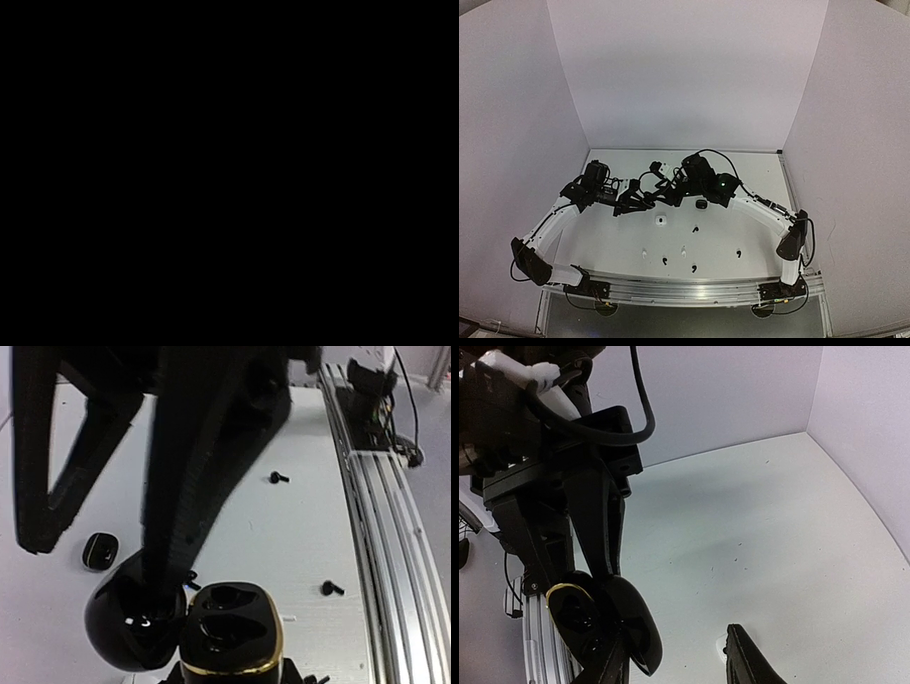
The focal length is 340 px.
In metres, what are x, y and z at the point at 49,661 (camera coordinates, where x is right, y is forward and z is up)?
(-0.217, 0.359, -0.181)

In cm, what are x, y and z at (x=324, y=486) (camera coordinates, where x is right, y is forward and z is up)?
(15.8, 53.1, 4.4)

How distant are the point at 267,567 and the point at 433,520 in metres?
0.283

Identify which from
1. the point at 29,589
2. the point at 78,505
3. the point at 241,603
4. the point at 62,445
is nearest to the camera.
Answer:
the point at 241,603

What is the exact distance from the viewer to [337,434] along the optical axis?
24.16 inches

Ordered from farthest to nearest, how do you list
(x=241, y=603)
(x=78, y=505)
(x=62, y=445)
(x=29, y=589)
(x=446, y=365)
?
(x=446, y=365)
(x=62, y=445)
(x=29, y=589)
(x=78, y=505)
(x=241, y=603)

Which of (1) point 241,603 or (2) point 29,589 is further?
(2) point 29,589

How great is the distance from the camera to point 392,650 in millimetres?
362

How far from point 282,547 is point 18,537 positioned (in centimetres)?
39.6

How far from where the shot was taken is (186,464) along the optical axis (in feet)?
0.245

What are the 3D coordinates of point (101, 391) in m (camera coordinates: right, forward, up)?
(-0.046, 0.116, 0.046)

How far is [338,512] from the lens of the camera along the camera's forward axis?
49.9 cm

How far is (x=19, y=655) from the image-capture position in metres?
0.359

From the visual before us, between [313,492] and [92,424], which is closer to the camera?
[92,424]

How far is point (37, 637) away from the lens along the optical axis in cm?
37.7

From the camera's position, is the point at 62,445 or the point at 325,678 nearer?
the point at 325,678

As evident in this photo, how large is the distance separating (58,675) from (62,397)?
0.607 meters

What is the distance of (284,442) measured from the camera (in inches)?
23.39

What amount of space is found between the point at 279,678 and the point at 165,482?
52mm

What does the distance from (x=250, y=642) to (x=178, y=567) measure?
0.029m

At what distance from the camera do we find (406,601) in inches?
15.60

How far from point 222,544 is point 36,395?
39.0 cm

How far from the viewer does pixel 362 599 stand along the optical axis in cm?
41.1
